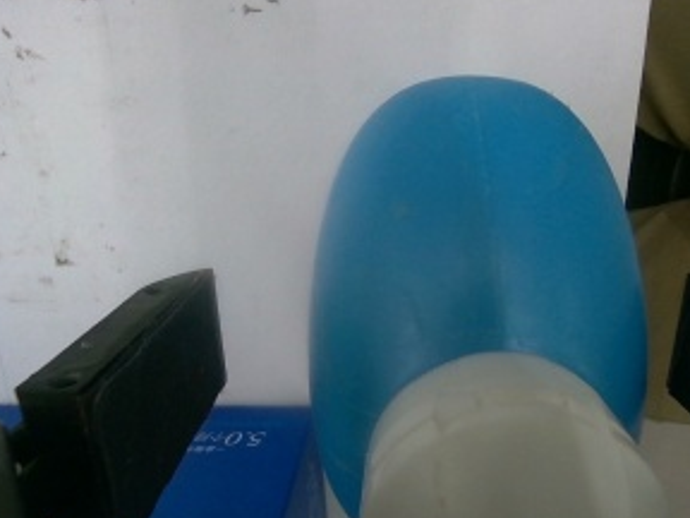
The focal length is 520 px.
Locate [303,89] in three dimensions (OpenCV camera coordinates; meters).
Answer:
(-0.017, -0.071, 0.222)

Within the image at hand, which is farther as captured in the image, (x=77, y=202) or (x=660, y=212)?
(x=660, y=212)

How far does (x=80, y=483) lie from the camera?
0.066 m

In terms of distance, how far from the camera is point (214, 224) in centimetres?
24.2

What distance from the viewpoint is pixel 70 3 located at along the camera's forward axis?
22.3cm

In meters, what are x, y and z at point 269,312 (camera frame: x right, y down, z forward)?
(-0.035, 0.025, 0.250)

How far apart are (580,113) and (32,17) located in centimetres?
23.1

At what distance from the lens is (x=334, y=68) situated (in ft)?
0.716

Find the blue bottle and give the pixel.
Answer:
(477, 284)

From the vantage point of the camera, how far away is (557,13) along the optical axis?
0.665ft

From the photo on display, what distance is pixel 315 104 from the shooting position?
8.78 inches

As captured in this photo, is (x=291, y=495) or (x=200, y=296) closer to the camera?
(x=200, y=296)

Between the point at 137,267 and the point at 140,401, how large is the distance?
0.190m

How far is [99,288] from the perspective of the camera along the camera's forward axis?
0.256m

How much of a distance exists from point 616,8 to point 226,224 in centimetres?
18.8

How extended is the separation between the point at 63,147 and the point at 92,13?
58mm

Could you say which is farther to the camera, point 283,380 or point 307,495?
point 283,380

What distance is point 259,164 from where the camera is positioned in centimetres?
23.2
